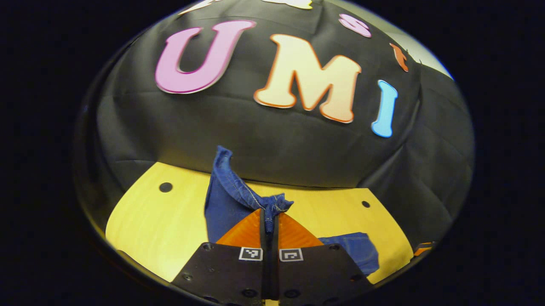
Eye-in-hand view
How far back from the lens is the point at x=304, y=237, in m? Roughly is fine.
Somewhere near 0.08 m.
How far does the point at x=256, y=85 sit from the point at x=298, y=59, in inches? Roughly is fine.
That's roughly 6 in.
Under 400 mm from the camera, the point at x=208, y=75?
Yes.
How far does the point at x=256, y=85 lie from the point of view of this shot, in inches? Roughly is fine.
12 in from the camera.
